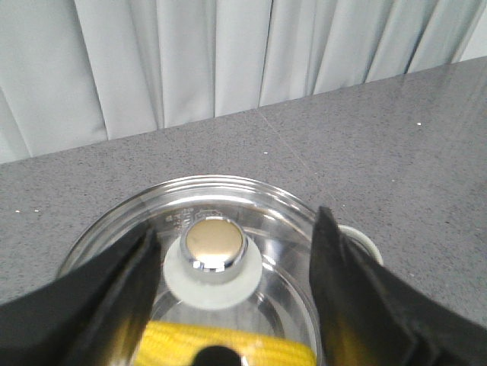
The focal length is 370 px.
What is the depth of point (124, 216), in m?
0.332
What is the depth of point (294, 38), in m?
0.655
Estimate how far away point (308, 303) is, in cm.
34.9
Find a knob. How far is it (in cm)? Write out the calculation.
Pixel: (214, 245)
Edge pixels: (180, 299), (246, 234)
Size in pixels = √((246 - 180)² + (299 - 234)²) = 93 px
Physical size ≈ 6.0 cm
Distance from the camera = focal length × physical size / size in pixels = 370 × 6.0 / 93 = 23.9 cm
